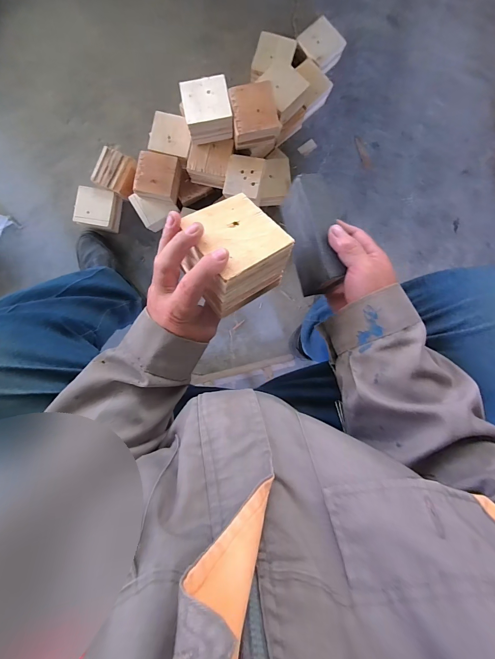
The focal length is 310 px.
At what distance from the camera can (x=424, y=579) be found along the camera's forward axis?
0.646 ft

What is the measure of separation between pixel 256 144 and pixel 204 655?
2.406 ft

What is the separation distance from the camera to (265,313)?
0.833 meters

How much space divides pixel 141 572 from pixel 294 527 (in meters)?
0.106

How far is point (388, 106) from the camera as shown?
2.538ft

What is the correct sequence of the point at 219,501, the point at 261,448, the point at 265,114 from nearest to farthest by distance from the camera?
the point at 219,501, the point at 261,448, the point at 265,114

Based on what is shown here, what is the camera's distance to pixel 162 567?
19.6cm

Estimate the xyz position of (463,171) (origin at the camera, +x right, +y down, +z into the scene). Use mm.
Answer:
(564, -424, 794)

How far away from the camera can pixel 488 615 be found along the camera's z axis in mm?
178

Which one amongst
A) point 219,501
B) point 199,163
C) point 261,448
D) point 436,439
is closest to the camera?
point 219,501

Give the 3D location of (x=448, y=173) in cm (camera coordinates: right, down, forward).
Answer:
(52.7, -42.1, 79.5)

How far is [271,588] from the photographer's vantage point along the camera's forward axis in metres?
0.196

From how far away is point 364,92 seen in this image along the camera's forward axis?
0.767 meters

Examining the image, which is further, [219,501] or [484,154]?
[484,154]

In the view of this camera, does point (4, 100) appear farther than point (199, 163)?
Yes

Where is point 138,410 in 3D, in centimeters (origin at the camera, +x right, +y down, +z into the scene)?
(-12.3, 8.5, 34.8)

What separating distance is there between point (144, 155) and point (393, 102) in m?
0.674

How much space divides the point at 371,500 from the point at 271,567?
0.255ft

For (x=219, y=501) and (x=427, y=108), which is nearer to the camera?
(x=219, y=501)

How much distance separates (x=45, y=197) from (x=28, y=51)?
430mm

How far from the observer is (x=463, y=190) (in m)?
0.809

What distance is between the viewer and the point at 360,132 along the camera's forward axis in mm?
782

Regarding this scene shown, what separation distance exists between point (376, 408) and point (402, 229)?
2.178 feet
